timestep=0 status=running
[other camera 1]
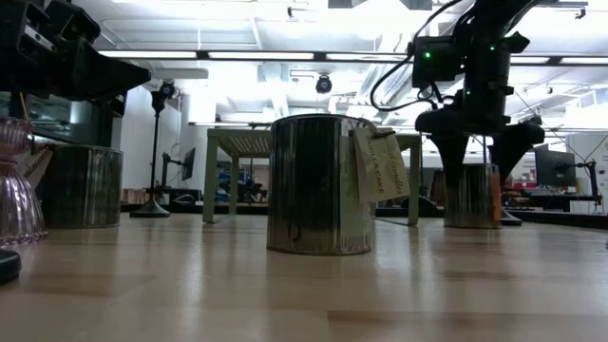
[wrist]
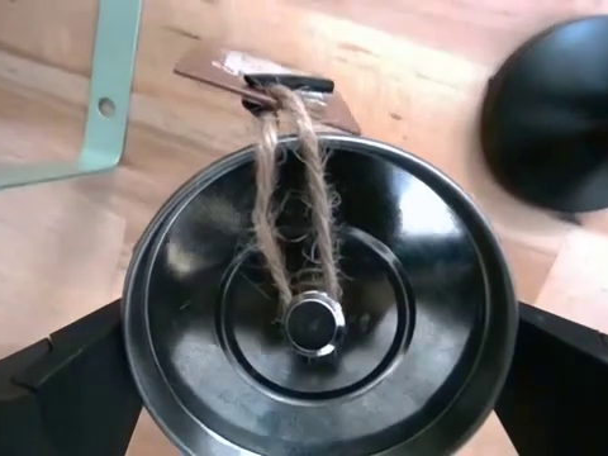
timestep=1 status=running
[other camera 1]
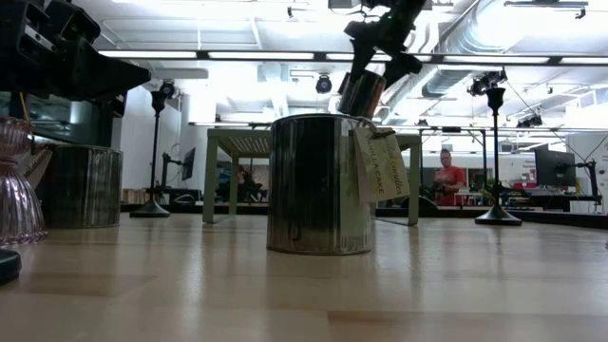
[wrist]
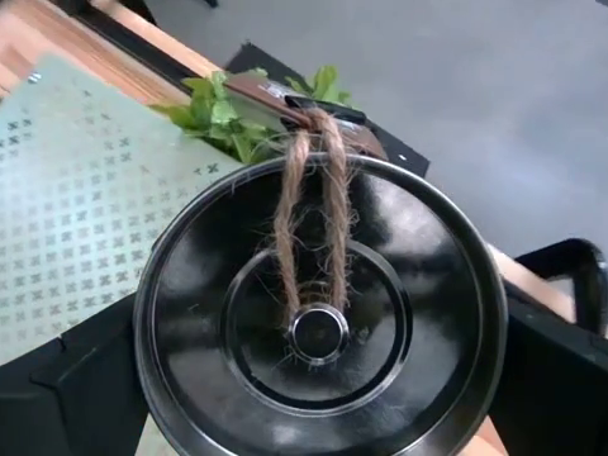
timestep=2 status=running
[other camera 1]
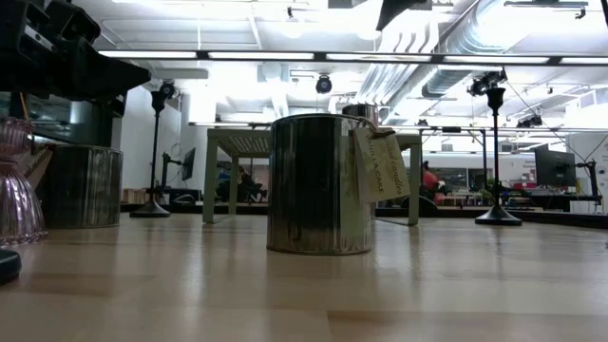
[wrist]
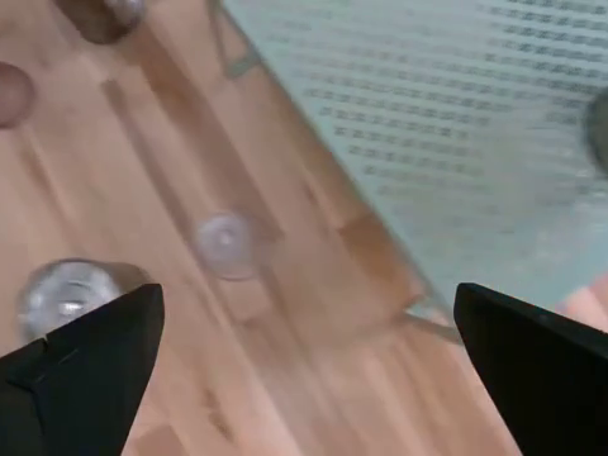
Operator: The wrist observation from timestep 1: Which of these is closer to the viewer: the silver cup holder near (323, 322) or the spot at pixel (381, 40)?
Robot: The silver cup holder near (323, 322)
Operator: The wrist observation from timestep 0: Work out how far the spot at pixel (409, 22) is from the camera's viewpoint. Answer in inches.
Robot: Roughly 6.1 in
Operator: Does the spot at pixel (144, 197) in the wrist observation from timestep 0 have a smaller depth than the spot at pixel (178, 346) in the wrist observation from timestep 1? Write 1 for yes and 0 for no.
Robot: 0
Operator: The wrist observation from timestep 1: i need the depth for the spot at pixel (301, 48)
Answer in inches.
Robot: Roughly 53.7 in
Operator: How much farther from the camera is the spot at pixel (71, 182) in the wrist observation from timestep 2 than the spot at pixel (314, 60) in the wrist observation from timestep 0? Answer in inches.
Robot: 9.4 in
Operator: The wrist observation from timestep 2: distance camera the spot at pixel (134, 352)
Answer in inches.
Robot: Roughly 3.4 in
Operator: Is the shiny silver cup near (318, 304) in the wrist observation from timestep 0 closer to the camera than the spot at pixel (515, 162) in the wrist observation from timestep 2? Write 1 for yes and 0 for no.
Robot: 1
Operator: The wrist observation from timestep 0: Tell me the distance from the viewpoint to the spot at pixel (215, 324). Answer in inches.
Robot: Roughly 3.3 in
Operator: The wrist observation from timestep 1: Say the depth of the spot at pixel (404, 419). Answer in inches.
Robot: Roughly 3.5 in
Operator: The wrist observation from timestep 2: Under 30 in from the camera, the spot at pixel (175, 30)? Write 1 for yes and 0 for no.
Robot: 1
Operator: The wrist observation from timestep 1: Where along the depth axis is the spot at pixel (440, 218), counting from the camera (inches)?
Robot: Roughly 3.4 in
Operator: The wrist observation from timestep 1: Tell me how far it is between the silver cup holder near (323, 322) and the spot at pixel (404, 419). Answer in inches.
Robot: Roughly 1.1 in
